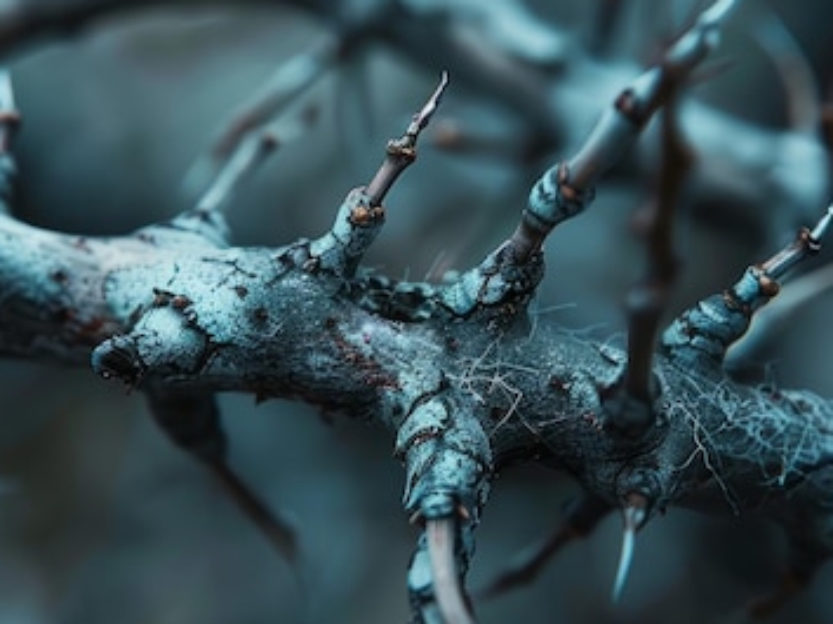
> For this image, determine the depth of pixel <471, 363>. Answer in millimetres.
193
> Find the distance between pixel <187, 415> and the camera. Answer in millimetres.
218
> Give the depth of the knot on branch at <154, 344> relative to the camera. Answer in millimetres.
191
> Guess how far pixel <191, 286> is from the lens. Answer in millimetres.
198
> How far does pixel <445, 333> lie from the point of view of this shot in millimetres?
196
